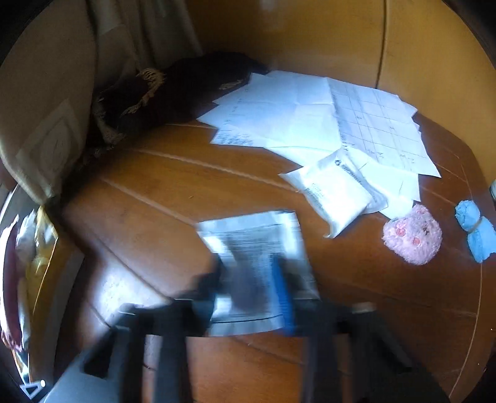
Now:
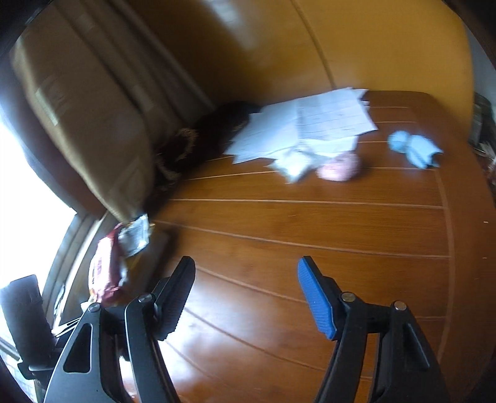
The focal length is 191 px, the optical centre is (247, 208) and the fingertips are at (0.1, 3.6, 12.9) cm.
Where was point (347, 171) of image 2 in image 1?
[430, 252]
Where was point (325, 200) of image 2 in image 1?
[382, 290]
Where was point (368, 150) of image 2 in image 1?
[434, 208]
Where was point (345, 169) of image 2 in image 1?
[430, 249]
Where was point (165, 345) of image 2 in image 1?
out of view
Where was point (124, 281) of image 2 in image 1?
[25, 338]
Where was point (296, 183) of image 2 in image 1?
[338, 235]
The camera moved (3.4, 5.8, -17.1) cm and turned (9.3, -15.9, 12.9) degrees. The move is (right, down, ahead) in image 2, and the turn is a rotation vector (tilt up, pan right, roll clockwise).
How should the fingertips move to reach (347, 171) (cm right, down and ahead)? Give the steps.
In image 1: (430, 252)
Lens distortion: too large to triangulate
Depth by eye: about 21.3 cm
Right of the camera: about 12.6 cm
Down from the camera: about -4.6 cm
From the fingertips = (right, down, depth) - fingertips = (12.6, -4.6, 21.3) - (0.1, 3.6, 12.9) = (12.5, -8.2, 8.4) cm
Between the fingers? no
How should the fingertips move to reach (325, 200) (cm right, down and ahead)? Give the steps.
In image 1: (382, 290)
Lens distortion: too large to triangulate
Depth by eye: about 23.4 cm
Right of the camera: about 10.2 cm
Down from the camera: about -1.0 cm
From the fingertips = (right, down, depth) - fingertips = (10.2, -1.0, 23.4) - (0.1, 3.6, 12.9) = (10.1, -4.6, 10.5) cm
Between the fingers? no
